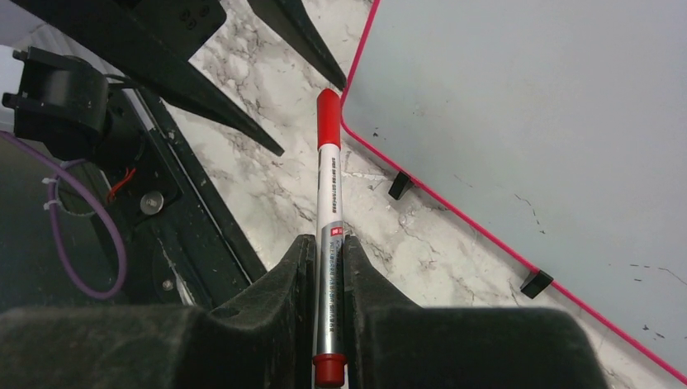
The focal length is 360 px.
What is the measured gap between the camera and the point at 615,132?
0.247 m

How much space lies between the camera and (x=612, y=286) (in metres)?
0.292

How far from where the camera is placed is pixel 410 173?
368 mm

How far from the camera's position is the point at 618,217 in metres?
0.268

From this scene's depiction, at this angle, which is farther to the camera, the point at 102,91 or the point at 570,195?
the point at 102,91

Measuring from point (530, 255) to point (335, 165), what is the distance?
0.821ft

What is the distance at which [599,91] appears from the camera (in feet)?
0.798

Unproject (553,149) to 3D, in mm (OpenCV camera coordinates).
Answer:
(163, -35, 276)

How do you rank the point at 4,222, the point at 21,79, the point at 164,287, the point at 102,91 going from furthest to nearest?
the point at 4,222, the point at 164,287, the point at 102,91, the point at 21,79

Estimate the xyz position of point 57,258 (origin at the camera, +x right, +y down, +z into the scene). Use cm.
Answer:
(-34.5, 7.7, 42.6)

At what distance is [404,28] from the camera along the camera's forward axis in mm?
308

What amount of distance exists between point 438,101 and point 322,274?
23.8 centimetres

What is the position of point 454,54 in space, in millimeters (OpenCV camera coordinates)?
(91, -114, 292)

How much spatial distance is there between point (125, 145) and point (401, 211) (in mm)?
332

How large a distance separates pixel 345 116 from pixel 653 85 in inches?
10.01

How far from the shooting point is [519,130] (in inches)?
11.24

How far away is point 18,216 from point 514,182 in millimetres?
581

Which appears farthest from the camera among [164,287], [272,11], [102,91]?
[164,287]

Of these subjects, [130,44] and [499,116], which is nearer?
[130,44]

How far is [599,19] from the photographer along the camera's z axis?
22.8 cm

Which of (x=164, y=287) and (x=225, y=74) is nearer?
(x=164, y=287)

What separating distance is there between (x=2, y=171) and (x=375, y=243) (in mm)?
505

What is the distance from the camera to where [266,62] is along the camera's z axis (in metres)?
0.475
